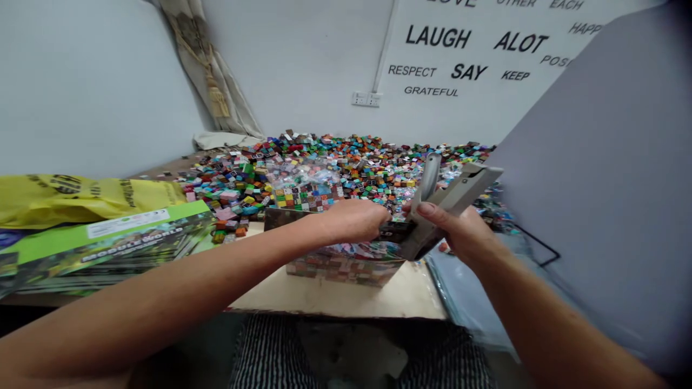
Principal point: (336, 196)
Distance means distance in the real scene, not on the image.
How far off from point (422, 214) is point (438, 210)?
1.7 centimetres

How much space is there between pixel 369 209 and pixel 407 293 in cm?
30.1

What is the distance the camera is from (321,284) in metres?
0.349

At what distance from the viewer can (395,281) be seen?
1.227ft

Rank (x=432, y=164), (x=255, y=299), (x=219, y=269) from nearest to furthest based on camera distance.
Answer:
(x=219, y=269) < (x=432, y=164) < (x=255, y=299)

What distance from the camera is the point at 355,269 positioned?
0.313 meters

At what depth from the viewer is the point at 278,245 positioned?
147 millimetres

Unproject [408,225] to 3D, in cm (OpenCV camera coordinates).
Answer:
(10.5, 5.6, 25.1)

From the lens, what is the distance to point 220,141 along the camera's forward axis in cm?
106.5

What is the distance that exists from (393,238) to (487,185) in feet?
0.525

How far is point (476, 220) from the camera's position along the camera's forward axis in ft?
0.612

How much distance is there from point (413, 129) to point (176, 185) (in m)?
1.330

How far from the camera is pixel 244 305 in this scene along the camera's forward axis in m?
0.307

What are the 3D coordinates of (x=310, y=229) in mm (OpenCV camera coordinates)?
(-24, 41, 162)

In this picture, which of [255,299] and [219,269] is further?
[255,299]

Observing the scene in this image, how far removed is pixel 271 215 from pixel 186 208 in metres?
0.316

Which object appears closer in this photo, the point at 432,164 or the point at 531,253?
the point at 432,164

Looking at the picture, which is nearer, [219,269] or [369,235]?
[219,269]

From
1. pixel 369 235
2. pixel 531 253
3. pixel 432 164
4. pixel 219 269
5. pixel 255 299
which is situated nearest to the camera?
pixel 219 269

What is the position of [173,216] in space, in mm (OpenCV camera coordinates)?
(-365, 60, 385)

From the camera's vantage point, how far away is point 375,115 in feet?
3.663

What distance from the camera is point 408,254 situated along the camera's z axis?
0.243m

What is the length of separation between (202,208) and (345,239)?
411mm
